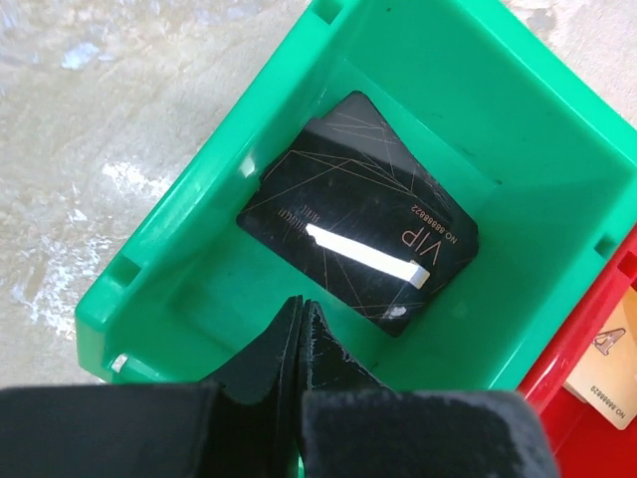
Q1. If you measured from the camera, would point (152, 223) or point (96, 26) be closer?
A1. Point (152, 223) is closest.

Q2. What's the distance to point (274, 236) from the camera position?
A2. It's about 0.158 metres away.

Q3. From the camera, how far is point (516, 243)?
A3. About 0.152 metres.

